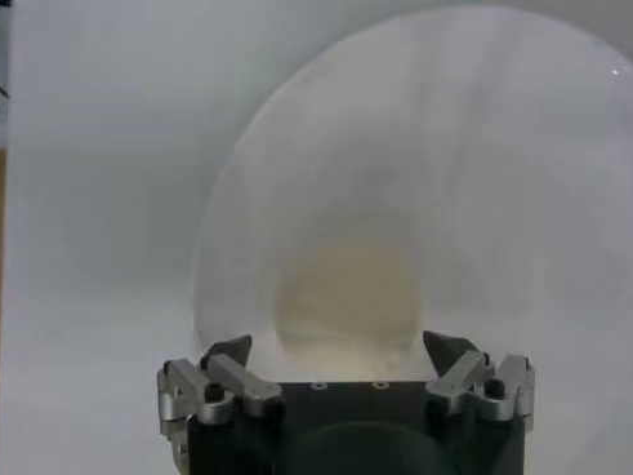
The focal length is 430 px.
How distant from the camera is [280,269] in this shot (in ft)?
0.79

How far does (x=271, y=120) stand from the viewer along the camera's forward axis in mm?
230

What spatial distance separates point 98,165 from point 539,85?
25.1cm

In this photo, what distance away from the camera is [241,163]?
231mm

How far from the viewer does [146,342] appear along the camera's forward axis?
24.2 centimetres

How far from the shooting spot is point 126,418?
24.4 centimetres

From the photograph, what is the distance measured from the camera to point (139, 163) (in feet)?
0.77

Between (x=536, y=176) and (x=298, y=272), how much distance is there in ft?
0.50

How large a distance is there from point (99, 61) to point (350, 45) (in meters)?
0.14

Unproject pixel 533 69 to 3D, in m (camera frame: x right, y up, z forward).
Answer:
(0.123, 0.095, 0.239)

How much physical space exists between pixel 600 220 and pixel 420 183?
116 millimetres

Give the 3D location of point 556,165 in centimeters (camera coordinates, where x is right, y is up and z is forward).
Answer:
(14.2, 4.2, 25.0)

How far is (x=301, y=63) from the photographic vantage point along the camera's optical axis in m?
0.24

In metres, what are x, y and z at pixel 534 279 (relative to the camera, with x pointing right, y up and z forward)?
(0.133, -0.026, 0.257)

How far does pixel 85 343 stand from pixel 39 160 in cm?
10.4

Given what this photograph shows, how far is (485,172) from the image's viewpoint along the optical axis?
0.810 ft

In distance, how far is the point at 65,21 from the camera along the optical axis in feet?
0.75

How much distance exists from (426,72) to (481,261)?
0.11m
